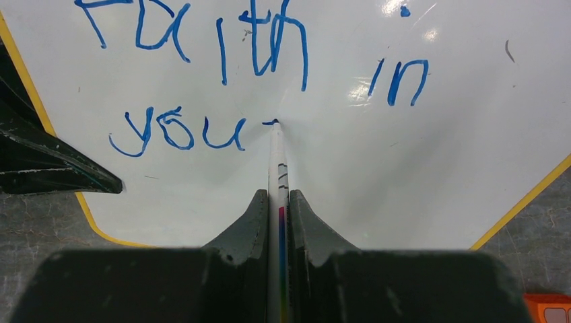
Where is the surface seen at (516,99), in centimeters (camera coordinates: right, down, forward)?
(12.9, -3.5, 15.9)

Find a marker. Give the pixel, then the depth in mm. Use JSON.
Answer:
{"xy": [276, 161], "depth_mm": 153}

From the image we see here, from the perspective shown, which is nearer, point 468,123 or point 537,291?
point 468,123

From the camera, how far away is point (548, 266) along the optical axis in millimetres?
345

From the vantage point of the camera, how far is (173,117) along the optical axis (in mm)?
188

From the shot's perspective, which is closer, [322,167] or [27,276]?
[322,167]

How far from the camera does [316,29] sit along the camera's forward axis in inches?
5.72

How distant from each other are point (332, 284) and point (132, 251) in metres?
0.025

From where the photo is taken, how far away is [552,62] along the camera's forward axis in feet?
0.479

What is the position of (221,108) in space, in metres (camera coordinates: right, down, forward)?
(-0.039, -0.034, 0.180)

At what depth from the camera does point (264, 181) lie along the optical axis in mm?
219

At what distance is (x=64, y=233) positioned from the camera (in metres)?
0.308

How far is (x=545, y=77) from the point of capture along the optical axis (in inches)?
5.94

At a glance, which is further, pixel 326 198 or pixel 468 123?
pixel 326 198

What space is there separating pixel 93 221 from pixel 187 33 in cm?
21.5

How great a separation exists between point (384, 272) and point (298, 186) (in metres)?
0.185

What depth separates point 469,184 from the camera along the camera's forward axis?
20.2 centimetres

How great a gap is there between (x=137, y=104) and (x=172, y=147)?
0.037 metres
